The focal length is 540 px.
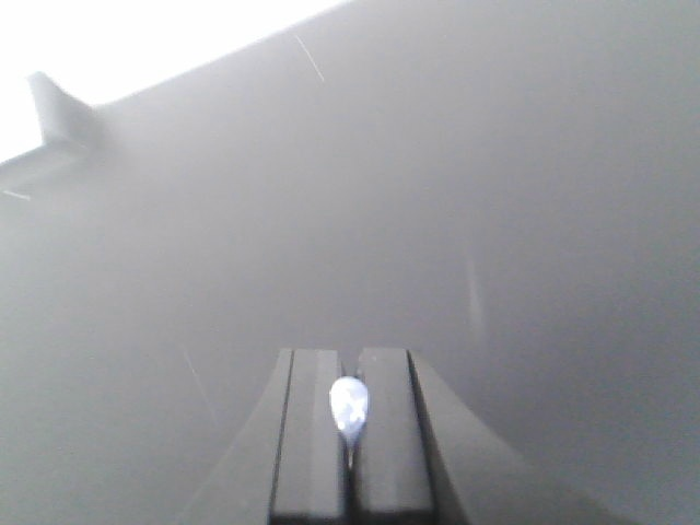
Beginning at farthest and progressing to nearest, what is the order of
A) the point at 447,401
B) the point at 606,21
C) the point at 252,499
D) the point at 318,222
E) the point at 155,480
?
the point at 606,21, the point at 318,222, the point at 155,480, the point at 447,401, the point at 252,499

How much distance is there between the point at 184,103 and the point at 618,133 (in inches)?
17.43

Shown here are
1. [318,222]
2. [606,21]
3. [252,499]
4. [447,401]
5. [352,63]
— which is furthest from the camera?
[352,63]

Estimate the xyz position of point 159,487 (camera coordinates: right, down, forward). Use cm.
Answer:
(-11.0, 14.0, 31.4)

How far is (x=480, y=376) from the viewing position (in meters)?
0.30

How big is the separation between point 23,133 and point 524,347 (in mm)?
572

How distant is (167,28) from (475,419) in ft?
2.09

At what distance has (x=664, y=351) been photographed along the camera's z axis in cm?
27.5

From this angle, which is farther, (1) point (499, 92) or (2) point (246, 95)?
(2) point (246, 95)

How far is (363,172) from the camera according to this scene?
0.43 m

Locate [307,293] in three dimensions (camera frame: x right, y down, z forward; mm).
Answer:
(-29, 34, 371)

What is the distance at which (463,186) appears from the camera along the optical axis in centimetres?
38.8

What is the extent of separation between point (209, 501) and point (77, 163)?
0.61m

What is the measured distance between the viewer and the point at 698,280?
11.49 inches

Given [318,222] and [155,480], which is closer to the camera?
[155,480]

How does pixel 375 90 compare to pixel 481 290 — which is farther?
pixel 375 90

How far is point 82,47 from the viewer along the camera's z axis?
0.62 m

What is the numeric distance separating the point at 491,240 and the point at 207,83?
40.9 centimetres

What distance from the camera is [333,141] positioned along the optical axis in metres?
0.47

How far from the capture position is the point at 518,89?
436 millimetres

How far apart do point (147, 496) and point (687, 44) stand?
1.587ft

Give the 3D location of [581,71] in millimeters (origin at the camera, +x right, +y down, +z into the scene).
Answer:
(181, -135, 426)

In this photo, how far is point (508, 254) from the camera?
0.34m
